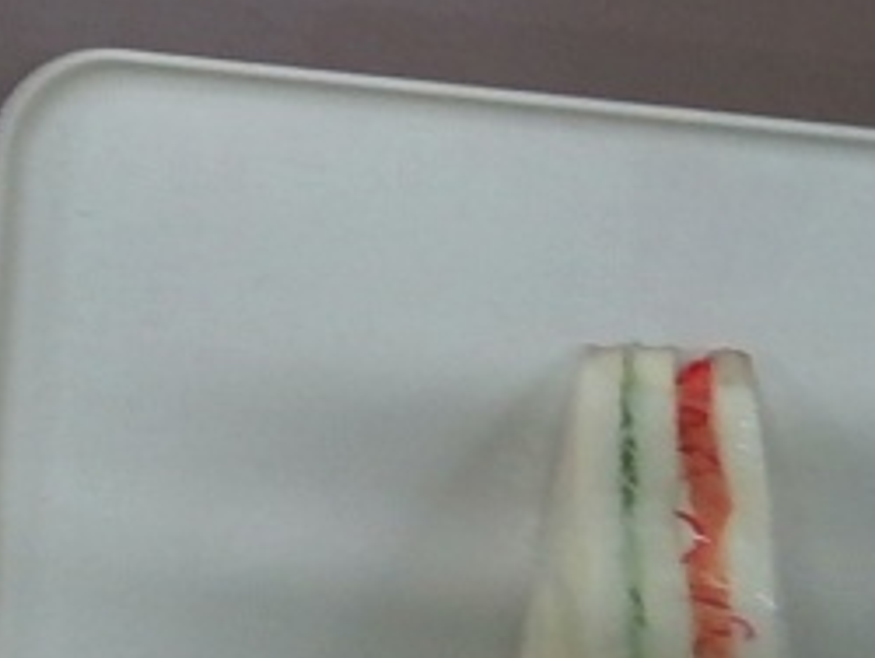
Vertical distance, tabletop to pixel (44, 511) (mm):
0
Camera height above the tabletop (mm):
391
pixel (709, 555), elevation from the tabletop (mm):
43
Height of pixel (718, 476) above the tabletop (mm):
27
